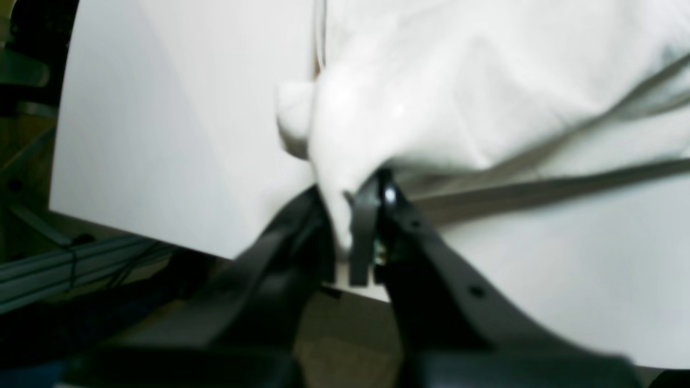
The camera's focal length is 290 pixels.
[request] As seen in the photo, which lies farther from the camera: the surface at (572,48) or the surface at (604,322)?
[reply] The surface at (604,322).
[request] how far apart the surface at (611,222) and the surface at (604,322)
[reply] 5.7 cm.
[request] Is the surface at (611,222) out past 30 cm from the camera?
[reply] No.
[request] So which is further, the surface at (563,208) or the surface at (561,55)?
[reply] The surface at (563,208).
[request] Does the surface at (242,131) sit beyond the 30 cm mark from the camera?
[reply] No.
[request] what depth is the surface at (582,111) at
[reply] 13.0 cm.
